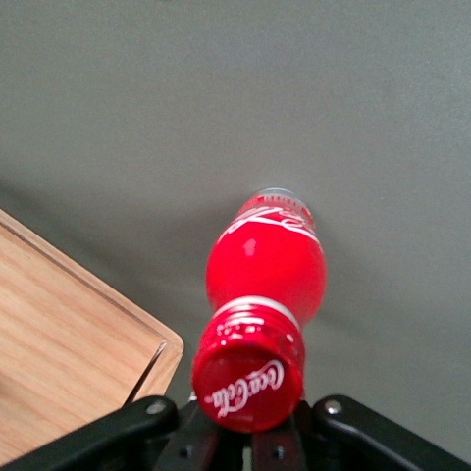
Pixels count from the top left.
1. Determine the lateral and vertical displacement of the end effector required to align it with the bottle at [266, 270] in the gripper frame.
Jog 0.007 meters to the right and 0.043 meters up.
